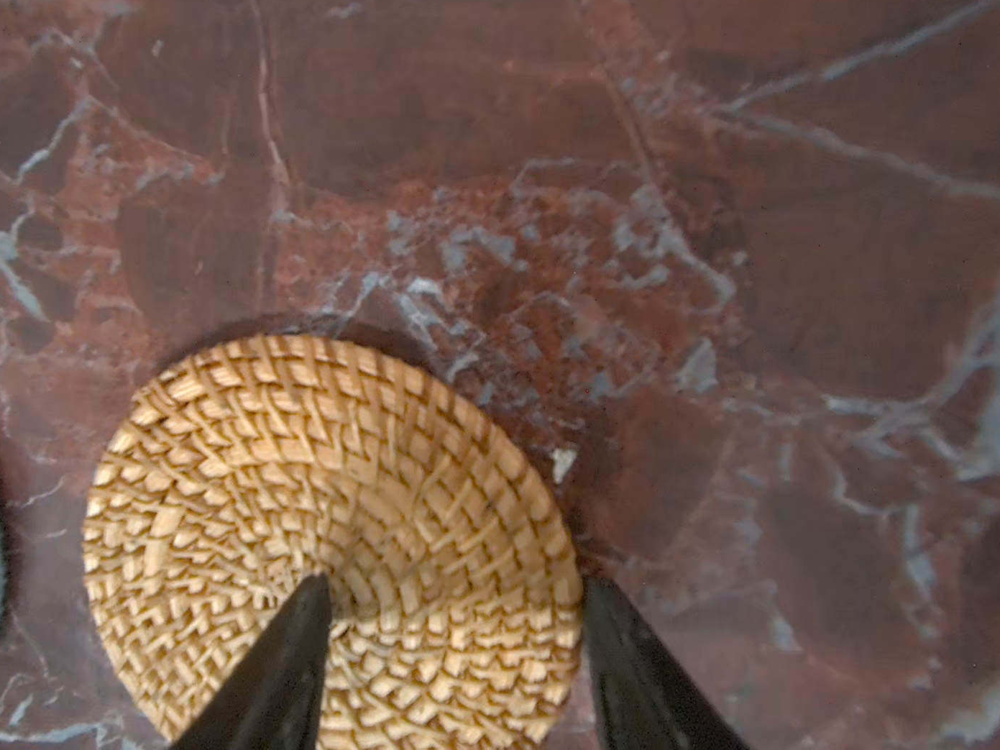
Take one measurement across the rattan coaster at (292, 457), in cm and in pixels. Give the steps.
Physical span ~ 10.3 cm
Opposite edges: (84, 543), (571, 543)
Span in pixels = 571 - 84 = 487 px
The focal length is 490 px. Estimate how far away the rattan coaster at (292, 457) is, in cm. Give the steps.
Depth = focal length * physical span / span in pixels = 490 * 10.3 / 487 = 10.4 cm
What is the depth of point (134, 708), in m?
0.120
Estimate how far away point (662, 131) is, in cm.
7.9
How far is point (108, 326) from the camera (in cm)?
10.0
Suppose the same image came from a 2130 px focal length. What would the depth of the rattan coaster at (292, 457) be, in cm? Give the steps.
Depth = focal length * physical span / span in pixels = 2130 * 10.3 / 487 = 45.0 cm
